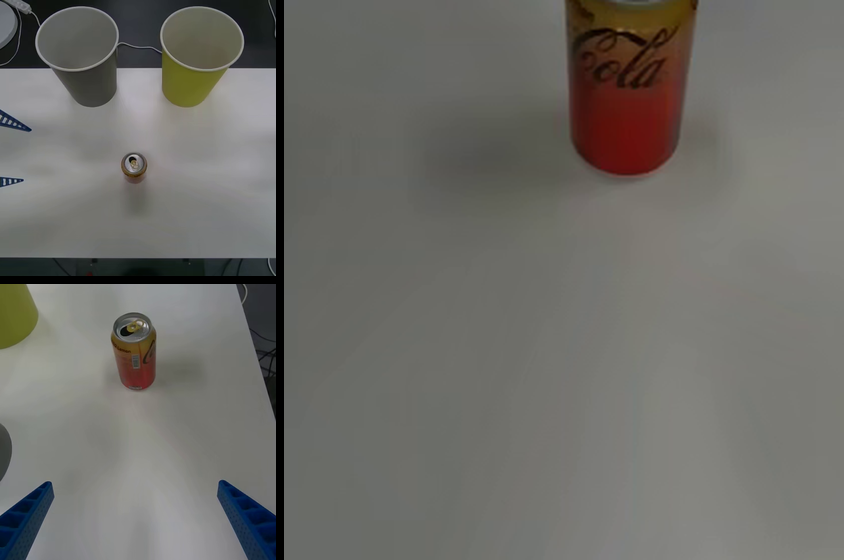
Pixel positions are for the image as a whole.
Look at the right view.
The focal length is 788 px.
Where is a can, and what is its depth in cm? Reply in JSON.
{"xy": [631, 51], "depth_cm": 37.3}
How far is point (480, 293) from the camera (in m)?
0.42
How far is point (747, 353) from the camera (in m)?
0.42
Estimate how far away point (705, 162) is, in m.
0.47
